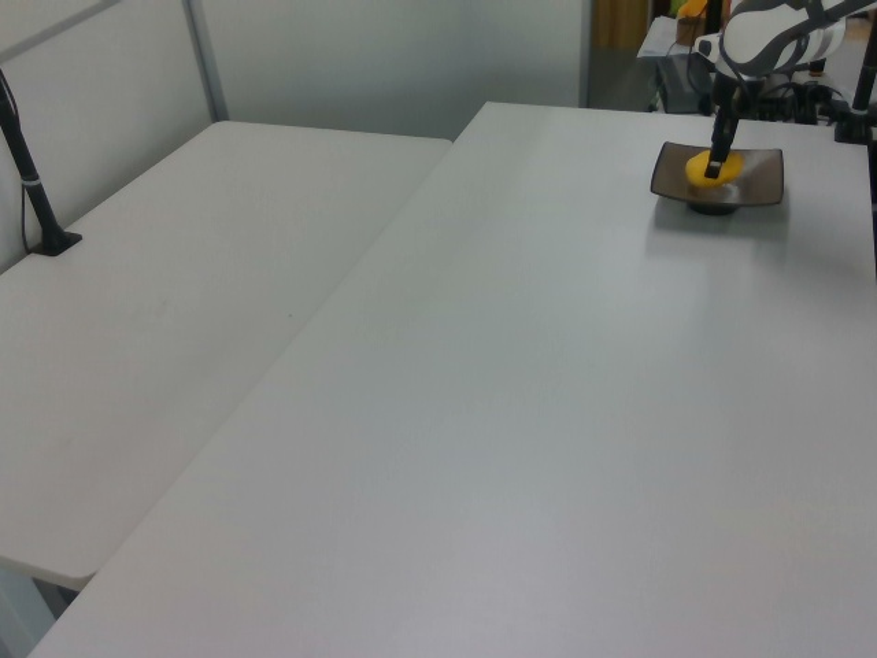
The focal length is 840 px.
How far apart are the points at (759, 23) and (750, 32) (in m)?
0.016
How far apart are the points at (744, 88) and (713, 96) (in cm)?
5.5
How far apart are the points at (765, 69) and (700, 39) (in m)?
0.224
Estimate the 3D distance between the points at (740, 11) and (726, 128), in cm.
22.5
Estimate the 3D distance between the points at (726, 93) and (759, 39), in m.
0.200
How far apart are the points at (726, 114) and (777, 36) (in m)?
0.237
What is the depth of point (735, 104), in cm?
133.0
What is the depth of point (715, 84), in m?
1.341
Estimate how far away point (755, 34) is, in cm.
113.0
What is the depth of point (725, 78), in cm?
132.5
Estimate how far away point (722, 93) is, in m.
1.330
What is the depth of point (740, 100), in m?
1.324
